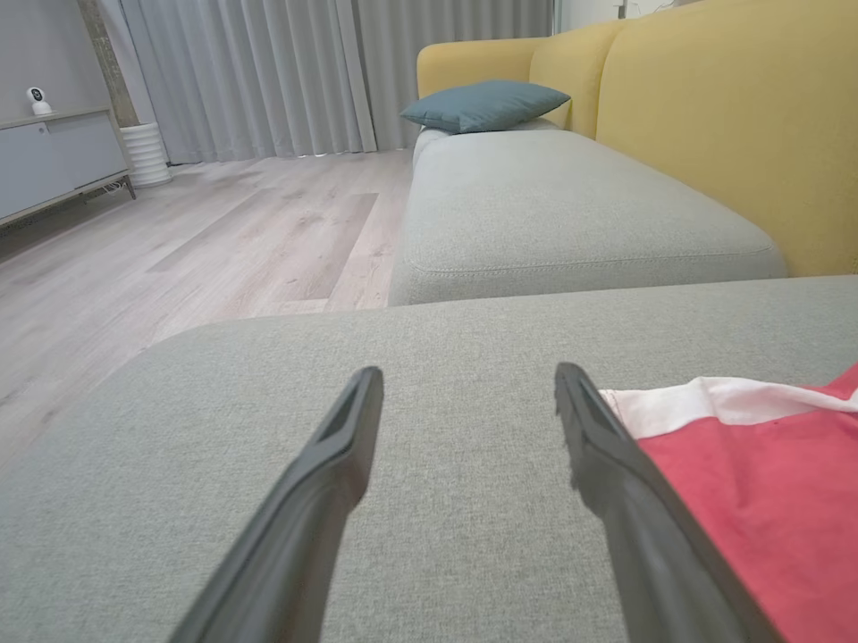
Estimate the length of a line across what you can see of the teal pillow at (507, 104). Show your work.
Physical size ≈ 64.1 cm
Edges: (402, 112), (567, 100)
Size in pixels = √((567 - 402)² + (112 - 100)²) = 165 px
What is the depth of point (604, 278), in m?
0.577
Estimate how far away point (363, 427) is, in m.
0.084
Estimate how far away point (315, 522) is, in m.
0.067
